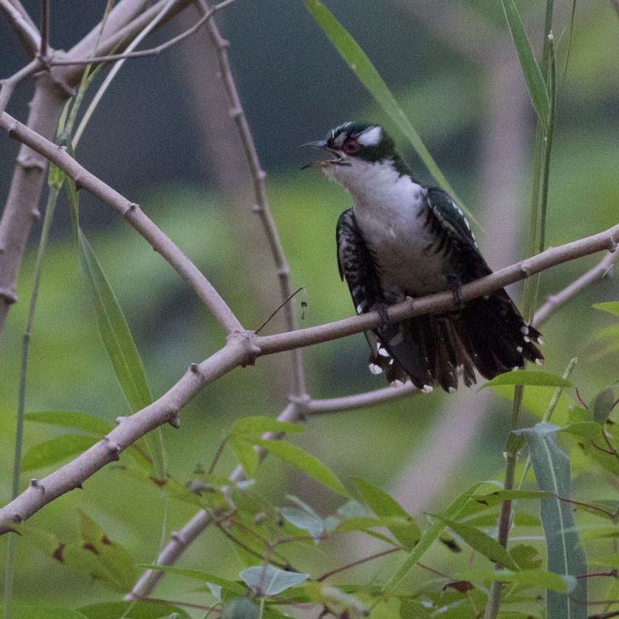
* **front-most of pixel (359, 161), the bare branch at (259, 192):** The bare branch at (259, 192)
* **pixel (398, 180) depth:** 1.2 m
* **pixel (429, 273) depth:** 1.2 m
